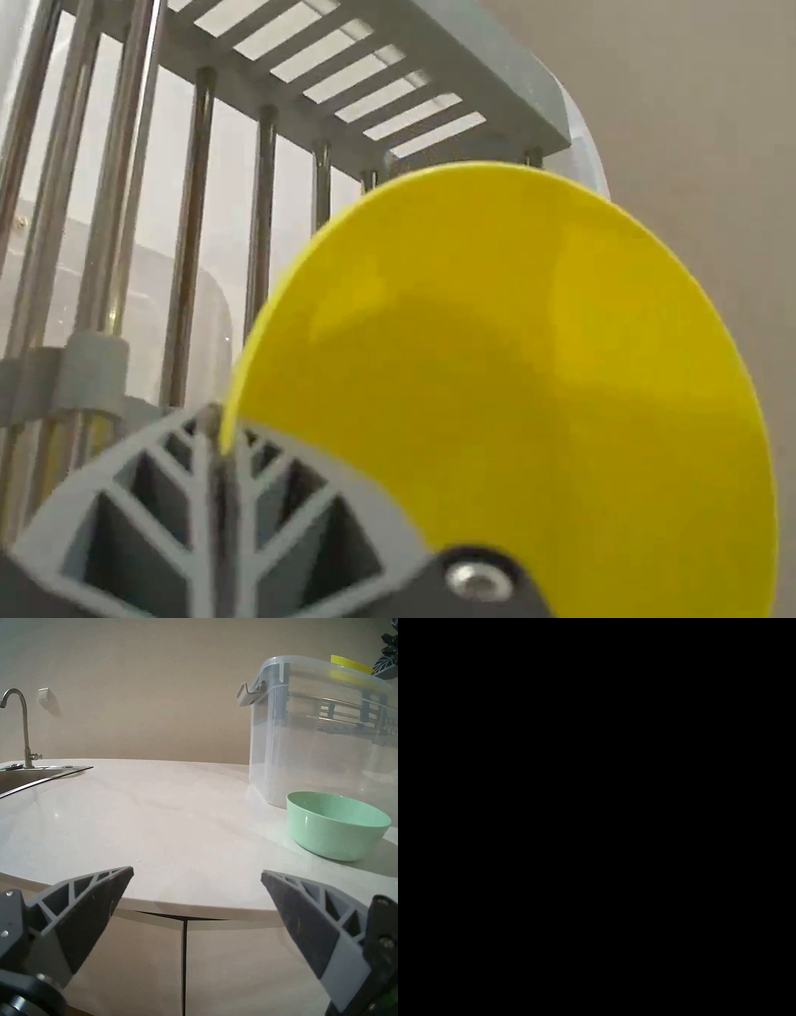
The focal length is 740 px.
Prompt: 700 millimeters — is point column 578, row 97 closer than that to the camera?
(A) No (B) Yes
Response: A

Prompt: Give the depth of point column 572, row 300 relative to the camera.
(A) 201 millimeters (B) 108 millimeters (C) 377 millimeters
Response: A

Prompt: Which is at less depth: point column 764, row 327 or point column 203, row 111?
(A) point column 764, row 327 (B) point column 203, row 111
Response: B

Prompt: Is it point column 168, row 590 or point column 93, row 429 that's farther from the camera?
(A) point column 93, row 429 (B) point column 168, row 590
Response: A

